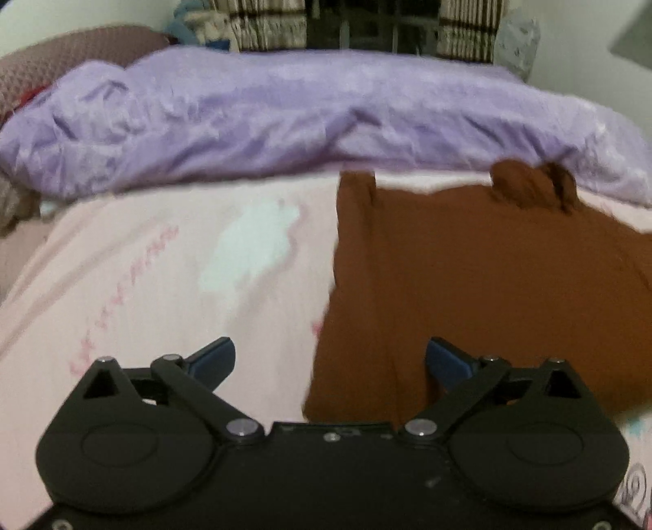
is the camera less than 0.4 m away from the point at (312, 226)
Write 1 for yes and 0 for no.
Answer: 1
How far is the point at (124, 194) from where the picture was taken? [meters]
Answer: 0.38 m
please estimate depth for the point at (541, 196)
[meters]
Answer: 0.29 m
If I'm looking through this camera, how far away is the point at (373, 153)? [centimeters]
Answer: 39 cm
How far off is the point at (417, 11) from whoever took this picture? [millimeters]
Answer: 2241 mm
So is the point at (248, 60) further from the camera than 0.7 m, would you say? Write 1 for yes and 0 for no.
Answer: 1
